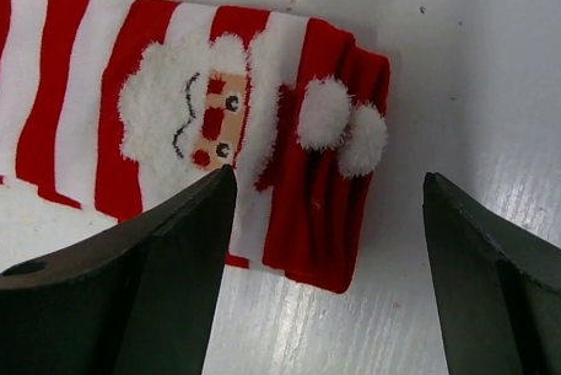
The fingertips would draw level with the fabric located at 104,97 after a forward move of 1.1 inches.
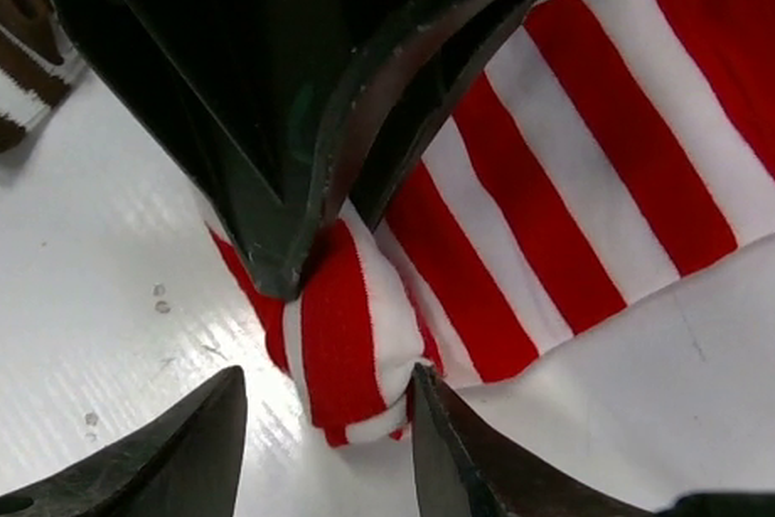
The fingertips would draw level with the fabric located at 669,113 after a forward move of 2.5 inches.
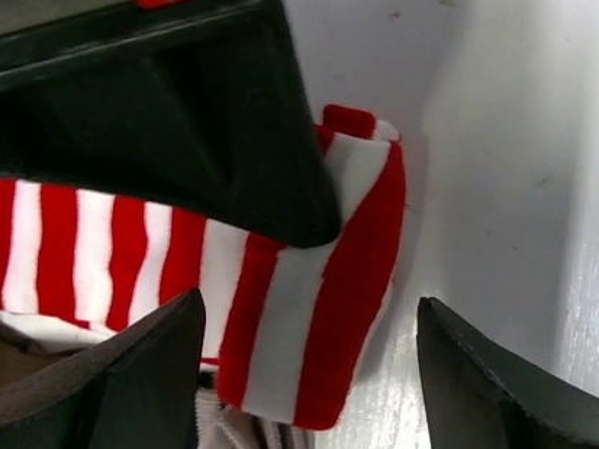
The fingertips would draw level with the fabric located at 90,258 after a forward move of 1.6 inches.
